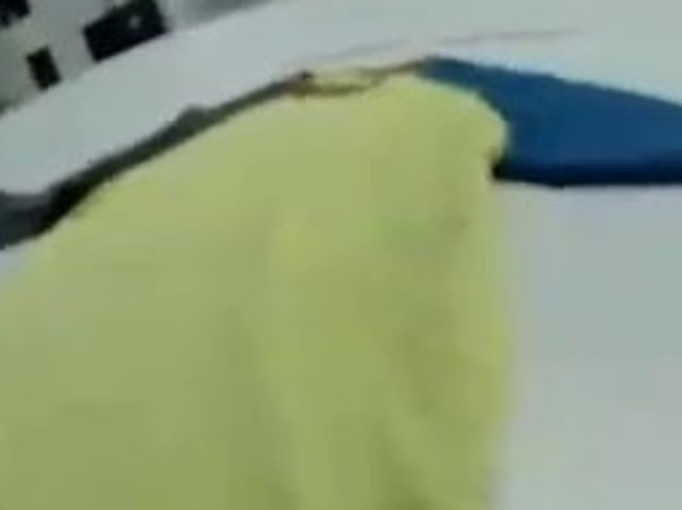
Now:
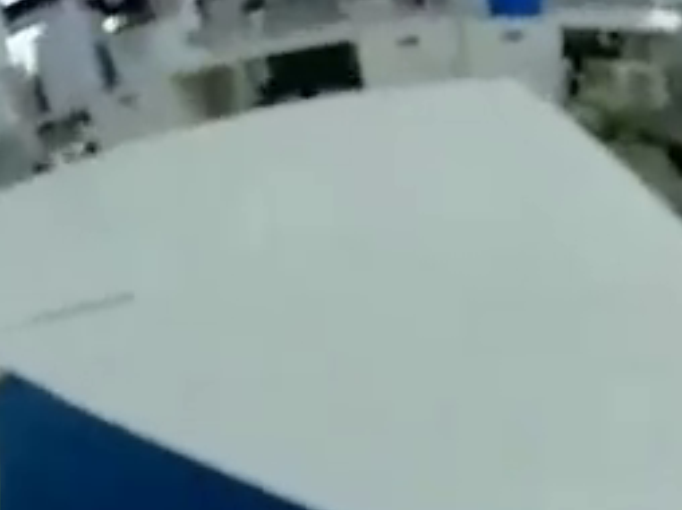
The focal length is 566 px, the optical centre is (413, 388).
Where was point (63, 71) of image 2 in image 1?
out of view
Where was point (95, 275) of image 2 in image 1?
[495, 21]
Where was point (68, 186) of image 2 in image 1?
out of view
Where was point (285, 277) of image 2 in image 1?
out of view
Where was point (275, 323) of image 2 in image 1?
out of view
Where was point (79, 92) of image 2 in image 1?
out of view
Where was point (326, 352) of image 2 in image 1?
out of view
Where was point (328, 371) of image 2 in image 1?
out of view
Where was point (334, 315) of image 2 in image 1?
out of view
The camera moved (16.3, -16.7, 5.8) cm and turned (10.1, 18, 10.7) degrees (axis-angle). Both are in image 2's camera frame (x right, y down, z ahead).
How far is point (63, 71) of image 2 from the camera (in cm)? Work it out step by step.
Match in image 1: out of view, so can't triangulate
Depth by eye ~ 178.7 cm
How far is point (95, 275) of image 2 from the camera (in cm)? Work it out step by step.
Match in image 1: (495, 21)
Lens distortion: too large to triangulate
Depth by eye ~ 46.8 cm
